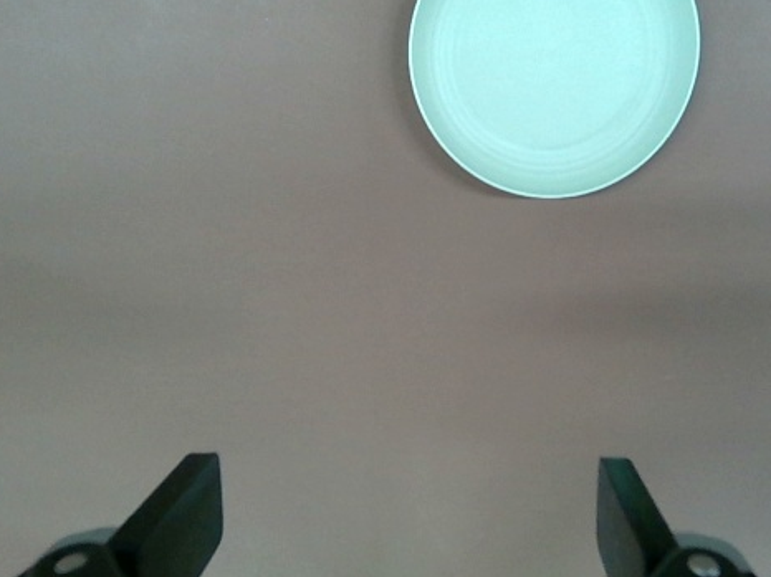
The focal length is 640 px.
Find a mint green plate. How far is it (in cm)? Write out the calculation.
Location: (555, 33)
Opposite edges: (409, 47), (699, 47)
Size in pixels = 699 - 409 = 290 px
Actual size ≈ 22.4 cm
Depth = focal length × actual size / size in pixels = 640 × 22.4 / 290 = 49.4 cm
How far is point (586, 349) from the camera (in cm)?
57.0
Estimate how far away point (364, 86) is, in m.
0.517
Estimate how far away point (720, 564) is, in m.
0.103
